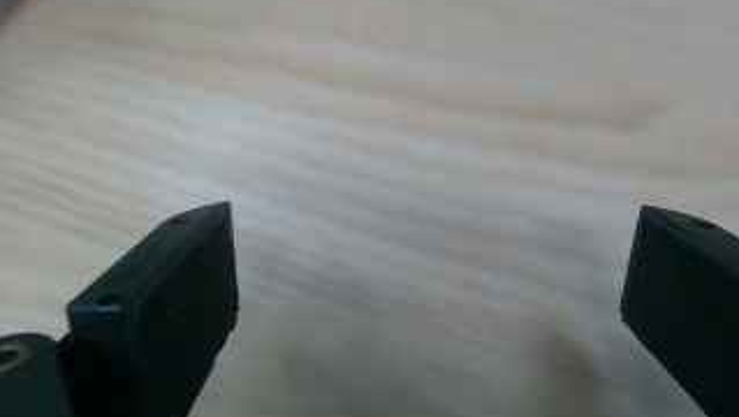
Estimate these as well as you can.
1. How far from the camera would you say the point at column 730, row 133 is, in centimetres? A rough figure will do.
Around 14 cm
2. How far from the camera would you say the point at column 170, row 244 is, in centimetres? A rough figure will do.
Around 8 cm
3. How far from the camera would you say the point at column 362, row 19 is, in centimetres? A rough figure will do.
Around 17 cm
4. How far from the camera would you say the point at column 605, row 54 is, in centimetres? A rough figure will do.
Around 15 cm
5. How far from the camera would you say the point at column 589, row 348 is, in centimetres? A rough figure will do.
Around 11 cm
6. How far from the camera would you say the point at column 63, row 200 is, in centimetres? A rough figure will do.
Around 14 cm
